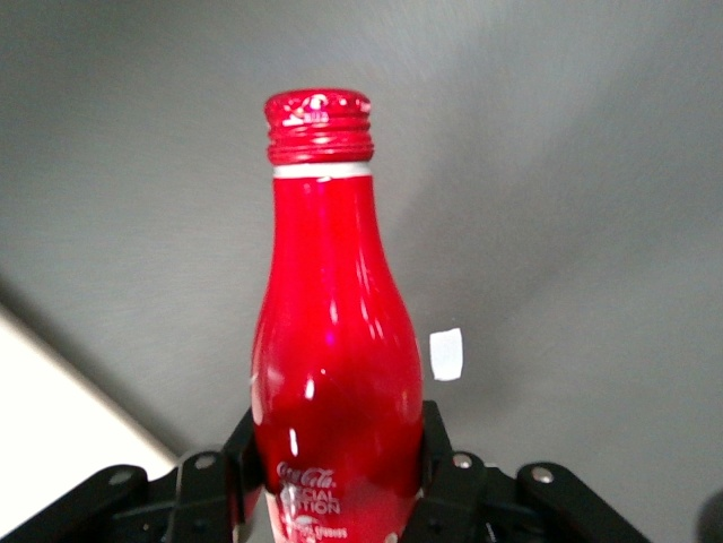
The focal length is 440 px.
Prompt: From this photo, how wide is the small white scrap?
Response: 0.7 inches

Prompt: At what distance from the camera does the small white scrap appear?
Response: 9.7 inches

Prompt: What's the span of the small white scrap along its longest direction?
Response: 1.2 inches

